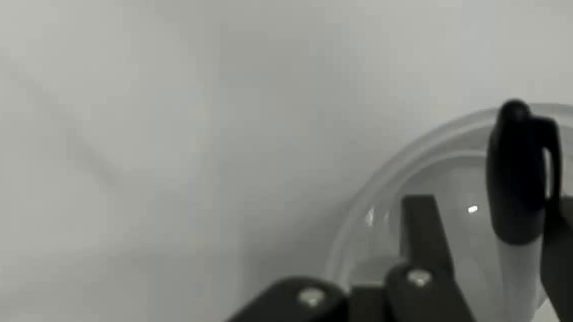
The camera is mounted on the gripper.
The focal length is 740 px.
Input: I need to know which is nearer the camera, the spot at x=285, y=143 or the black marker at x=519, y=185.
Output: The black marker at x=519, y=185
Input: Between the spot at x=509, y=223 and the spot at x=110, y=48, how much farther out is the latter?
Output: Approximately 0.105 m
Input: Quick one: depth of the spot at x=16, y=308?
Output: Approximately 0.276 m
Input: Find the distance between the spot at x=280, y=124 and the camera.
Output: Approximately 0.263 m
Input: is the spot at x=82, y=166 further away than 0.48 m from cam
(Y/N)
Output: N
